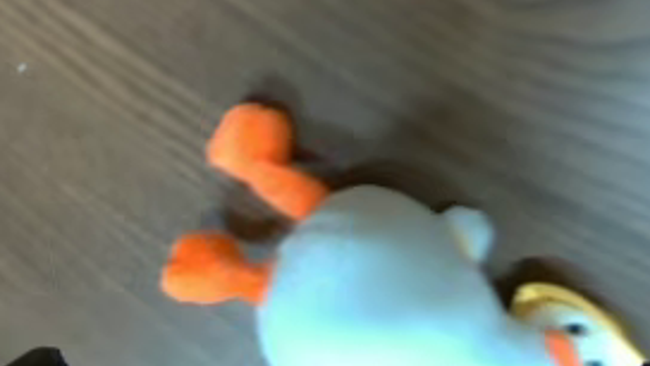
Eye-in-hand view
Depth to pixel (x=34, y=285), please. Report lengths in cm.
about 36.6 cm

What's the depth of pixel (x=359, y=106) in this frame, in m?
about 0.306 m

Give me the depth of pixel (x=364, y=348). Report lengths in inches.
about 9.8 in

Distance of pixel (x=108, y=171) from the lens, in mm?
about 343 mm

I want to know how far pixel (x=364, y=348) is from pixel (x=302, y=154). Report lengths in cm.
about 9.4 cm

